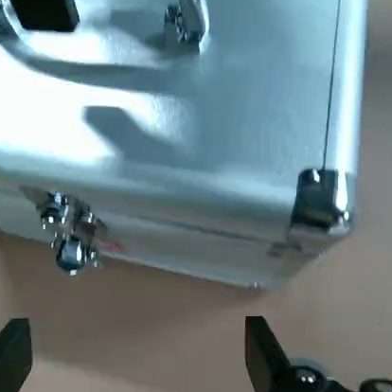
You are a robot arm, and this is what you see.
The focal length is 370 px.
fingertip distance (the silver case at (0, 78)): 0.13 m
